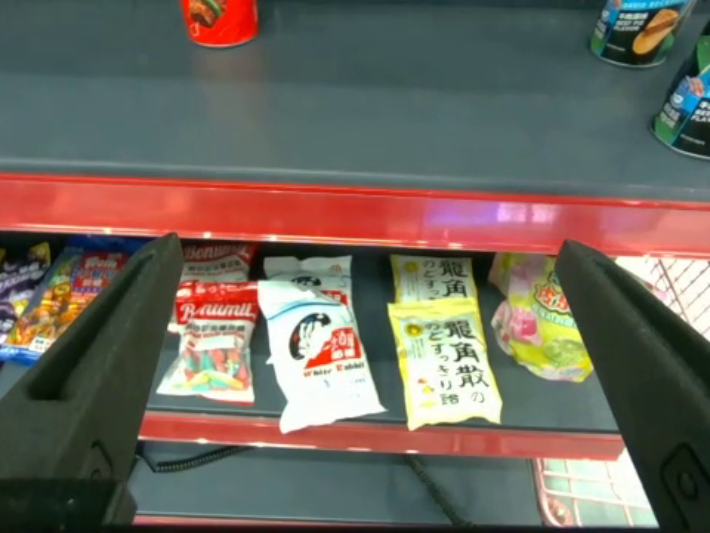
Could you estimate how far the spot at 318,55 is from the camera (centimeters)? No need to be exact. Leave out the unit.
42
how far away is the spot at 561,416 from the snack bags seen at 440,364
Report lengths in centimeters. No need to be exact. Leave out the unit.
16
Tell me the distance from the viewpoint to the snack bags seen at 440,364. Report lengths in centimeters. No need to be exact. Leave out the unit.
61
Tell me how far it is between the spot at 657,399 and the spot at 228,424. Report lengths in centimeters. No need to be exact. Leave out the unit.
54
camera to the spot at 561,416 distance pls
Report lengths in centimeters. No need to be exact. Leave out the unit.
60
